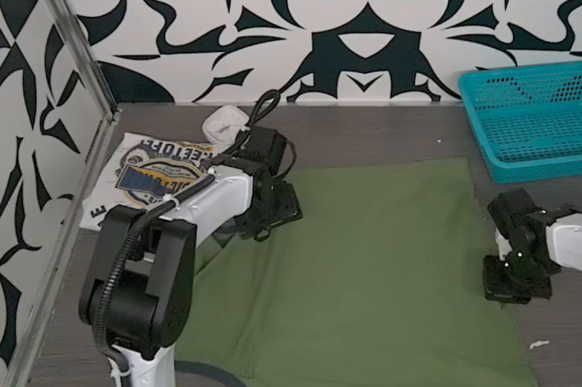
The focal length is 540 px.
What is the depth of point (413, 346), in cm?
88.0
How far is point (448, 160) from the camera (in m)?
1.127
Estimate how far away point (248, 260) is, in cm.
96.7
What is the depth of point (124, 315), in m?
0.526
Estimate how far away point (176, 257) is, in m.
0.523
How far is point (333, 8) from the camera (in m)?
1.092
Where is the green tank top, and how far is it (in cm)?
(384, 292), 94.5 cm
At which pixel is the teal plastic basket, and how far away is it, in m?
(573, 118), 1.217 m
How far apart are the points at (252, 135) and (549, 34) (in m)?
0.701
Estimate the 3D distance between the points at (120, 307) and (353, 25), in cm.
77.3
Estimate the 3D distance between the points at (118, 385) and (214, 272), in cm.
37.6
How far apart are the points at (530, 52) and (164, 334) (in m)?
0.965
